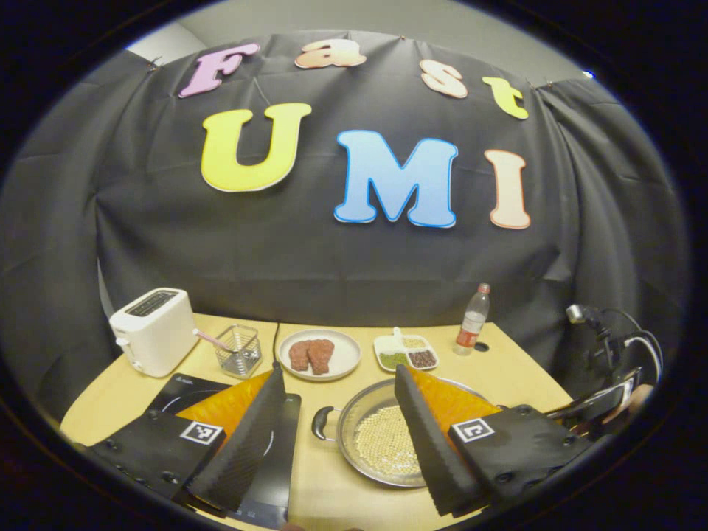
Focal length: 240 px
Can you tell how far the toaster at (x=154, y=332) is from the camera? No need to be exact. 36 cm.
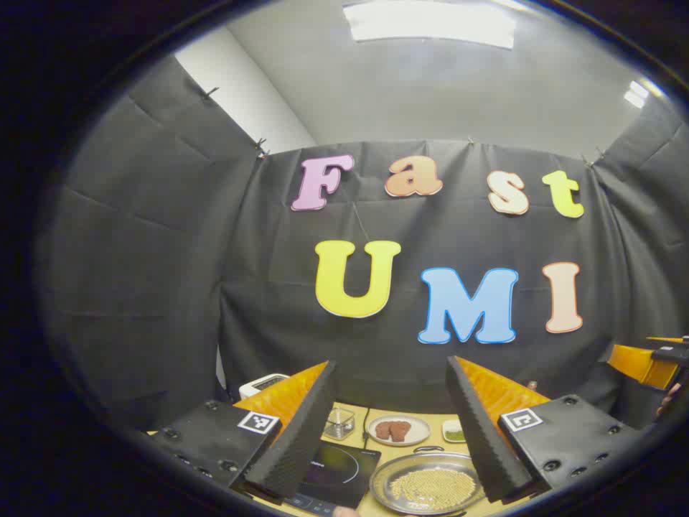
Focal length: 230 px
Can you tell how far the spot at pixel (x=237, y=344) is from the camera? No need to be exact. 98 cm.
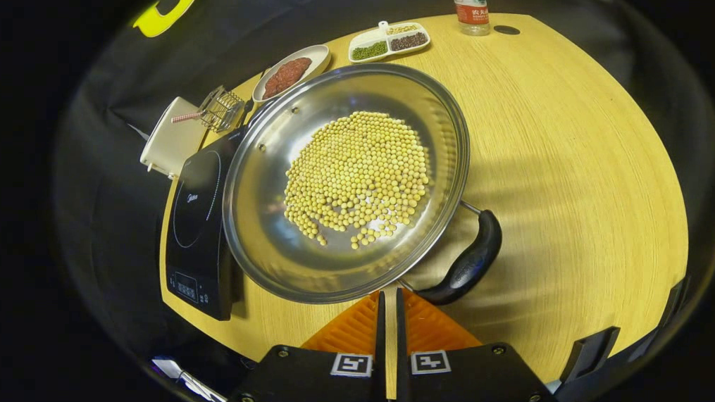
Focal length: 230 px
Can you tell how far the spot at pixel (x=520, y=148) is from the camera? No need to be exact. 19 cm.
